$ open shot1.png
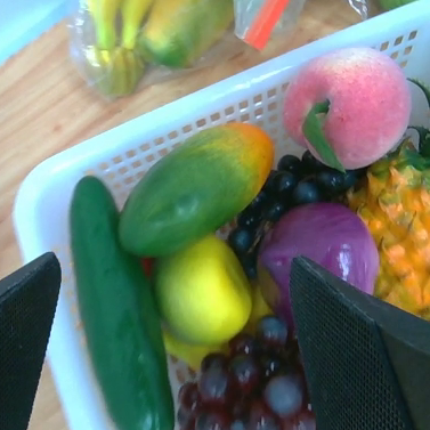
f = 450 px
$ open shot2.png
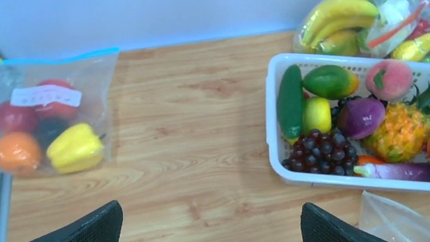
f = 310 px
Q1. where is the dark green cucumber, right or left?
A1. right

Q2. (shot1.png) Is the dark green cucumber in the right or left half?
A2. left

